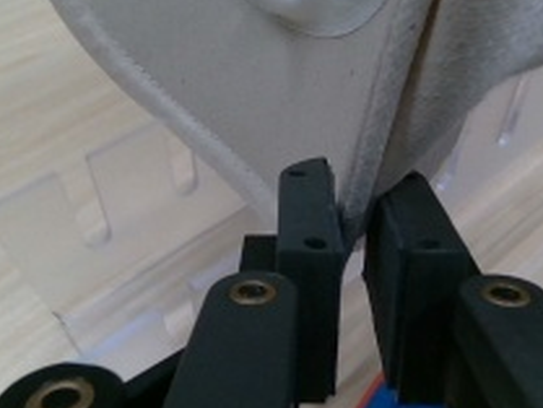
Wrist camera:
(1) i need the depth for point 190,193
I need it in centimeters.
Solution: 22.7 cm
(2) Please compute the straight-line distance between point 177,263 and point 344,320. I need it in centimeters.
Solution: 7.3 cm
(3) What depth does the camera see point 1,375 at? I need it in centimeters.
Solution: 21.4 cm
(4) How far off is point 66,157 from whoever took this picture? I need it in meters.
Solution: 0.284 m
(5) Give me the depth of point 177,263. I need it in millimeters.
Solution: 237 mm
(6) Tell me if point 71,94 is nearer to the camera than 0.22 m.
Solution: no
